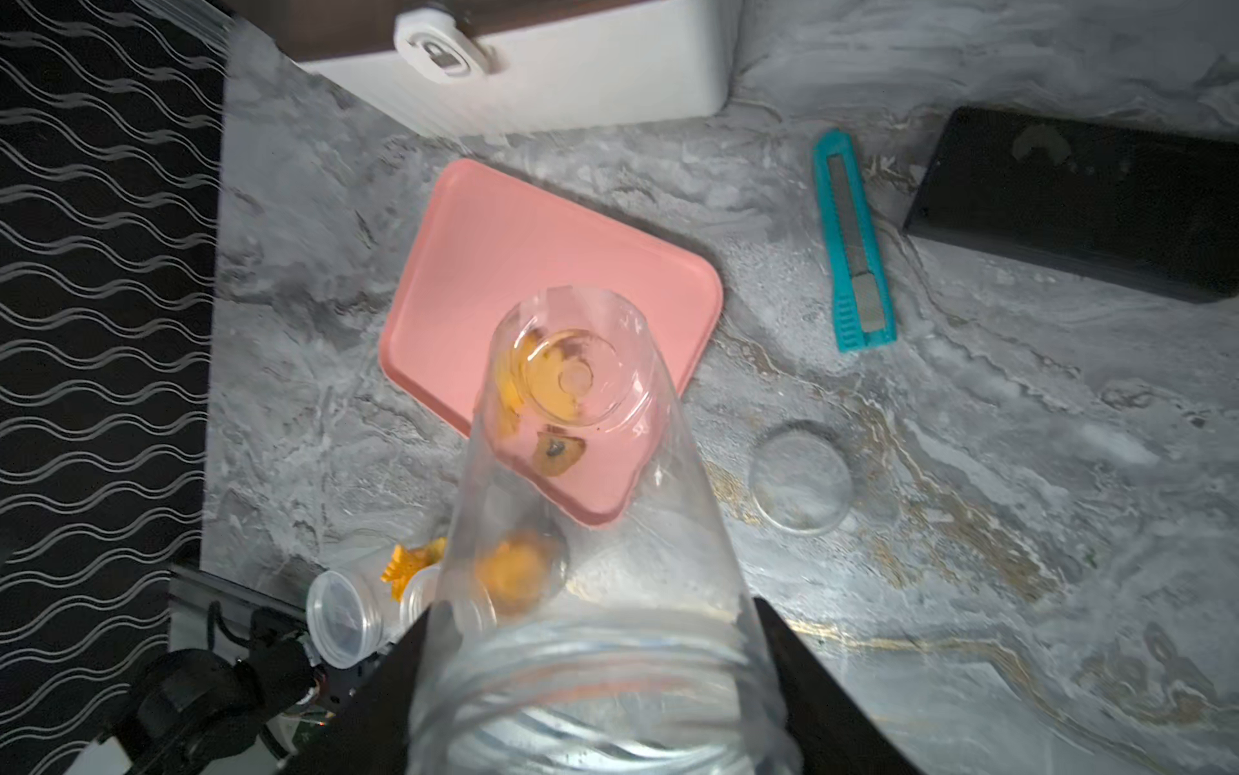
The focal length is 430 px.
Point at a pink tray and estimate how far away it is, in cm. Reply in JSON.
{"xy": [537, 241], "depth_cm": 39.4}
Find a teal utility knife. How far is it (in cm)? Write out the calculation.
Position in the image: (855, 248)
Opposite edges: (832, 130), (868, 348)
Size in pixels = √((868 - 832)² + (348 - 130)²) = 221 px
Physical size ≈ 14.3 cm
Depth = focal length · physical size / size in pixels = 430 · 14.3 / 221 = 27.8 cm
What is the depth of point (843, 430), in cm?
29.7
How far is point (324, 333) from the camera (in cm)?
51.0
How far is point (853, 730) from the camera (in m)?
0.061
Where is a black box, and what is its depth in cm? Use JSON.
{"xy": [1072, 201], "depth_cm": 23.7}
